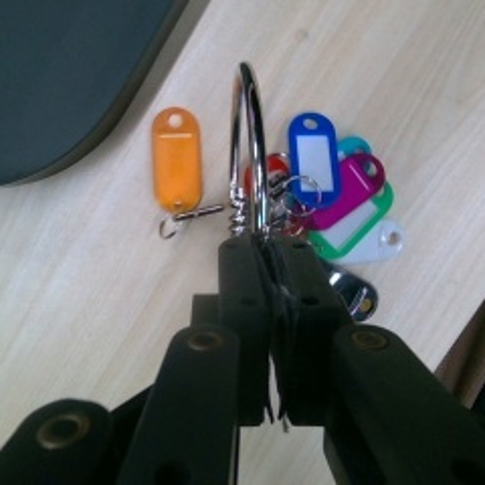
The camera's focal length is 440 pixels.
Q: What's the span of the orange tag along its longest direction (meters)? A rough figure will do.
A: 0.05m
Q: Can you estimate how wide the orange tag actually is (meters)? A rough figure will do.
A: 0.02m
